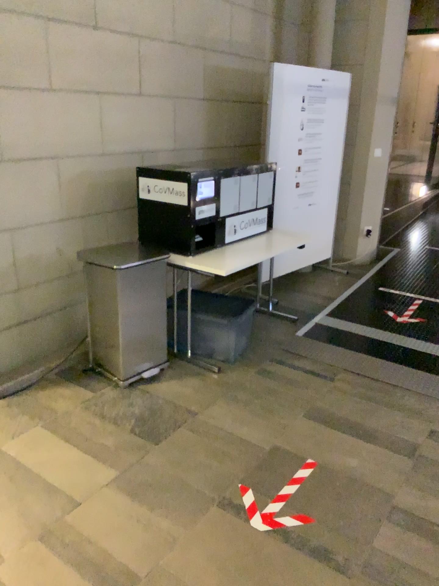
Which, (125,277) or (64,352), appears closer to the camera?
(125,277)

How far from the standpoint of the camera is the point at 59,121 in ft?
9.96

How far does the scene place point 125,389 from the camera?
2895 millimetres

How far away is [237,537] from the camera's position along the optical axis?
74.4 inches

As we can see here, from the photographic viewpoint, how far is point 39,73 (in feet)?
9.35

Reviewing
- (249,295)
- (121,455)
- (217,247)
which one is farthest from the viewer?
(249,295)

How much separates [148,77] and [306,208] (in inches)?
73.3

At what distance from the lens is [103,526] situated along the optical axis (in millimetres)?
1926

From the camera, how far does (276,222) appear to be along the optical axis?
460 centimetres

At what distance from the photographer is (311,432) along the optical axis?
2.53m

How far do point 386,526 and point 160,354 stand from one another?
5.67 ft

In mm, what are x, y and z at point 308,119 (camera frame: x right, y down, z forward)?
(793, -1473, 4309)

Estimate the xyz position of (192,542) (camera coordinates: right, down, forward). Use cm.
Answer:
(-10, 97, 187)

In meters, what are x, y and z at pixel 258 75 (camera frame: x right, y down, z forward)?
(0.38, -2.02, 4.70)

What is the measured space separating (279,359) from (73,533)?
1.78 meters

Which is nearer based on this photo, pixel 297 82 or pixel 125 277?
pixel 125 277

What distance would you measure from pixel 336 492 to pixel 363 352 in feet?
4.69

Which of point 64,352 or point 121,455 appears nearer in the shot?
point 121,455

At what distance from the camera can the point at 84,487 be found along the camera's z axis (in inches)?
83.7

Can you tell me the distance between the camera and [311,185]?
4535mm

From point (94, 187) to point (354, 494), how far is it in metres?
2.50

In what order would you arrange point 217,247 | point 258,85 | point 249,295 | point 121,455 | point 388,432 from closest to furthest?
point 121,455, point 388,432, point 217,247, point 249,295, point 258,85

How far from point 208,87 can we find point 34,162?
73.0 inches
